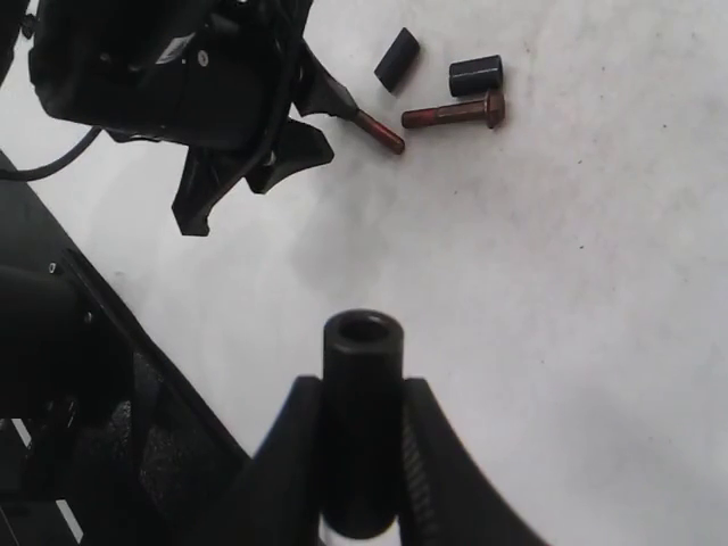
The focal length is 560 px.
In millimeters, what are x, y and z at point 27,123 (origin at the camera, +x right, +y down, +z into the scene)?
(-341, -126, 565)

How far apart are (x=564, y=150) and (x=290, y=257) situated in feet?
0.619

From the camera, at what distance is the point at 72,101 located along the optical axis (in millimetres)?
208

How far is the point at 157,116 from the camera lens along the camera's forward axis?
23.5 centimetres

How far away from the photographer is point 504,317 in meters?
0.305

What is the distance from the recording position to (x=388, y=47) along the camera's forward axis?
1.222 feet

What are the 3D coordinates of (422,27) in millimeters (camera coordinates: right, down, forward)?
(34, -143, 363)

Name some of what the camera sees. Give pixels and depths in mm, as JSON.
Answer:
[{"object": "held sleeve", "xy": [362, 365], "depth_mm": 100}]

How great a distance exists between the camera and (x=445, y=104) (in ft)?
1.139

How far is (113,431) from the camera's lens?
43.5 centimetres

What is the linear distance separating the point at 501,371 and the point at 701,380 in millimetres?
92

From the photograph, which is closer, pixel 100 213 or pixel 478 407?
pixel 478 407

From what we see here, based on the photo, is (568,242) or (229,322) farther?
(229,322)

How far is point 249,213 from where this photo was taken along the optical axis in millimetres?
407

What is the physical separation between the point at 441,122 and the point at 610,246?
121 mm

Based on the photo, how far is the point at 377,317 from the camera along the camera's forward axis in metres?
0.112

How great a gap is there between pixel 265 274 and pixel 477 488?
33.1 centimetres

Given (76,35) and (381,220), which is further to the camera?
(381,220)
